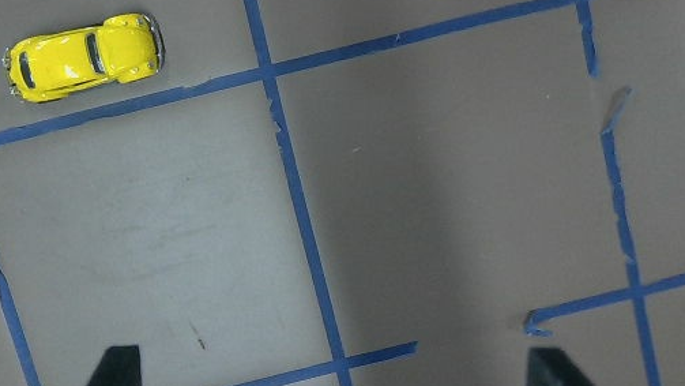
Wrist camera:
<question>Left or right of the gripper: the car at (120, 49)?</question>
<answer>It's left for the car at (120, 49).</answer>
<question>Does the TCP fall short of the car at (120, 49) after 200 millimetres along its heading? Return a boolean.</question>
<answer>true</answer>
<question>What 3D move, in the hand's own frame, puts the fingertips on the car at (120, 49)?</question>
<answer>You'd move 127 millimetres left, 84 millimetres up and 294 millimetres forward.</answer>
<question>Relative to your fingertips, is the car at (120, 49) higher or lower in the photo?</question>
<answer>The car at (120, 49) is higher in the photo.</answer>
